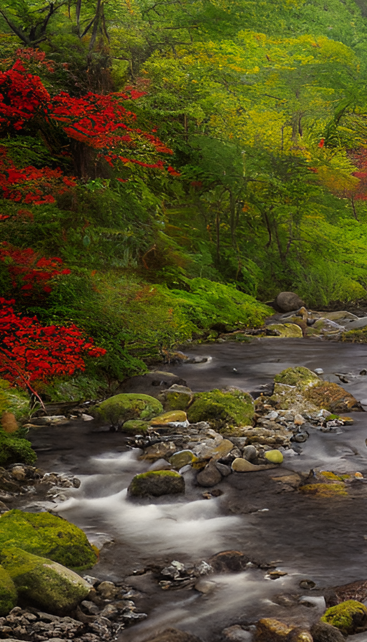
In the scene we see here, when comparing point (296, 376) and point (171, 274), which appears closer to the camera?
point (296, 376)

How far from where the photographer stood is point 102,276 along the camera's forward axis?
40.2 ft

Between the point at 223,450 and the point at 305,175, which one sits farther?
the point at 305,175

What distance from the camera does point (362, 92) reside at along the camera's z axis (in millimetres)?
23391

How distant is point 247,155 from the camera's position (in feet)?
55.6

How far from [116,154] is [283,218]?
28.5 feet

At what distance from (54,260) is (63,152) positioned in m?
3.00

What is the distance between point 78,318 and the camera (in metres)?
11.0

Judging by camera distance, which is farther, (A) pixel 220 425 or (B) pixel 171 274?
(B) pixel 171 274

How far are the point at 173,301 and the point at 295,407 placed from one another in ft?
17.2

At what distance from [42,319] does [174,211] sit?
28.9 ft

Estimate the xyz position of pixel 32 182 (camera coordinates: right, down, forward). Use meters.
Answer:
(-2.55, -2.30, 10.50)

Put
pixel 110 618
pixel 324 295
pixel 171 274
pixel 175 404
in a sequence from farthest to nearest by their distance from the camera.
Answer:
pixel 324 295
pixel 171 274
pixel 175 404
pixel 110 618

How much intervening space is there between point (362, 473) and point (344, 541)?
5.95 feet

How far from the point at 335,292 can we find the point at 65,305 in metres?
11.4

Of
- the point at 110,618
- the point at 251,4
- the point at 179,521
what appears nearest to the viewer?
the point at 110,618

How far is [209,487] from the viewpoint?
7100mm

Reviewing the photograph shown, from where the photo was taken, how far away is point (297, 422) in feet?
29.6

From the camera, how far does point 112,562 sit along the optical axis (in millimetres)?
5549

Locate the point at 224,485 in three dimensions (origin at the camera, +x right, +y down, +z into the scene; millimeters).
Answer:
(494, 1981, 7171)

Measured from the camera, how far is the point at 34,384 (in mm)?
9747

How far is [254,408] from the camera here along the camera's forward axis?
9.58 metres

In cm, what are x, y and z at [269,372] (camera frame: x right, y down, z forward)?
(170, 103, 1203)
